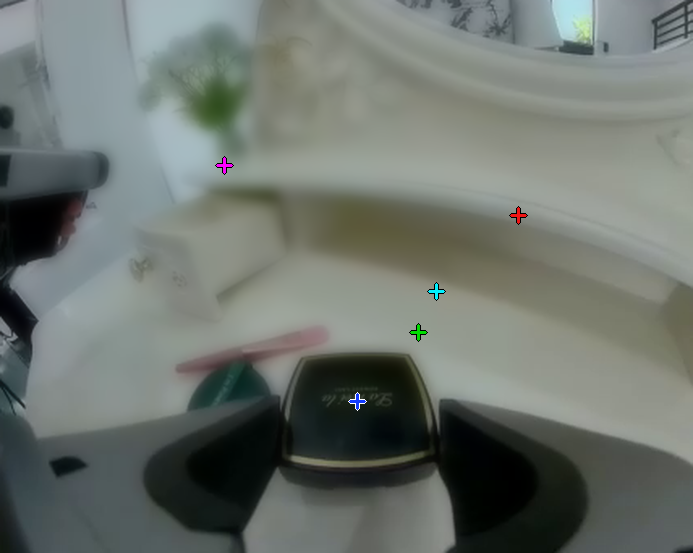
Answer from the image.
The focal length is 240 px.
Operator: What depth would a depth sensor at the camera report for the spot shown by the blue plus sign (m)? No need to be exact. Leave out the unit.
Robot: 0.09
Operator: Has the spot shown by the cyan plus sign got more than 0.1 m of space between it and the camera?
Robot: yes
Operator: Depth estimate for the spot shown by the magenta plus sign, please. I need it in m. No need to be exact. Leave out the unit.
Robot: 0.26
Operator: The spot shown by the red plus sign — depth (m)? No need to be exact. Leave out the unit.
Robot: 0.11
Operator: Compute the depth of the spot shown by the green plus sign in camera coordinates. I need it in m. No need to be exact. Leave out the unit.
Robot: 0.16
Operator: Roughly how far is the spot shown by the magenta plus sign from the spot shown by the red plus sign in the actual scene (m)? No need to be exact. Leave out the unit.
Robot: 0.30
